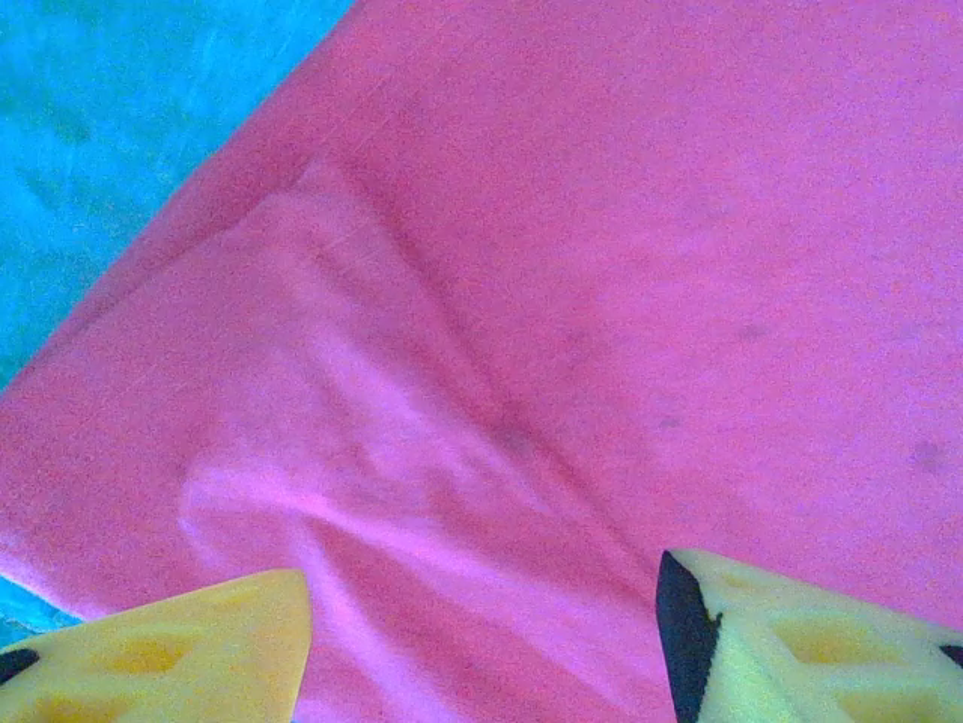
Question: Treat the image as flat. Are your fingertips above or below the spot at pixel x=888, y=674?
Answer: The fingertips appear above the spot at pixel x=888, y=674 in the image.

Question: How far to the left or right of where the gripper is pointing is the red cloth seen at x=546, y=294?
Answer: Centering the tool tip on the red cloth seen at x=546, y=294 calls for a sideways translation of 0.7 inches to the right.

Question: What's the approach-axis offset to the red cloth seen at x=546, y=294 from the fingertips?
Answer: To be level with the red cloth seen at x=546, y=294, the gripper must still advance 3.1 inches.

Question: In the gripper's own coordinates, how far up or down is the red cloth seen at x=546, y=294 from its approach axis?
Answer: The vertical component of the red cloth seen at x=546, y=294's offset from the gripper axis, in the wrist image, is 0.8 inches up.

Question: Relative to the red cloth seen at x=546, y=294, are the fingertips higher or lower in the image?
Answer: In the image, the fingertips appear lower than the red cloth seen at x=546, y=294.

